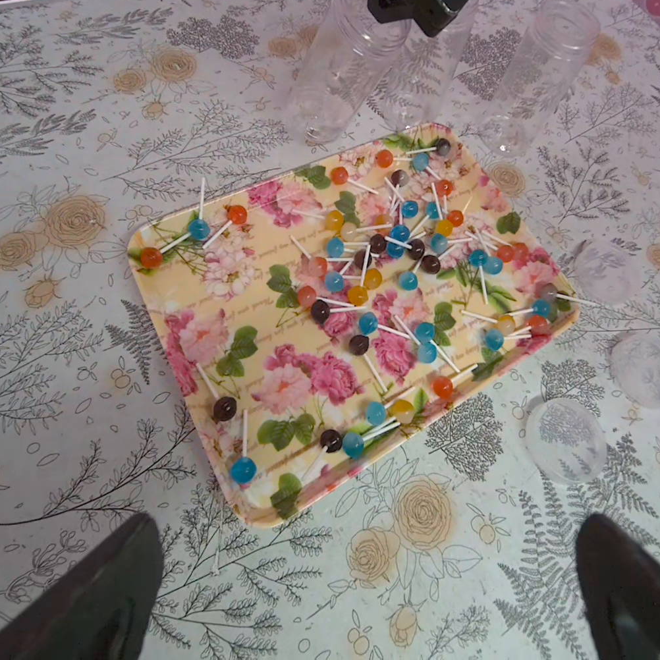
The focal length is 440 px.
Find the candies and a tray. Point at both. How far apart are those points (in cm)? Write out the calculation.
Candies: pixel (371, 280), depth ≈ 32.9 cm
Tray: pixel (263, 516), depth ≈ 25.6 cm
Offset in the image plane ≈ 14.2 cm
Depth offset = 32.9 - 25.6 = 7.3 cm
Distance = √(offset in the image plane² + depth offset²) = √(14.2² + 7.3²) = 16.0 cm
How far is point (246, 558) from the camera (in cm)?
25.3
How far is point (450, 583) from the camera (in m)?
0.267
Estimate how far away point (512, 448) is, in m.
0.309
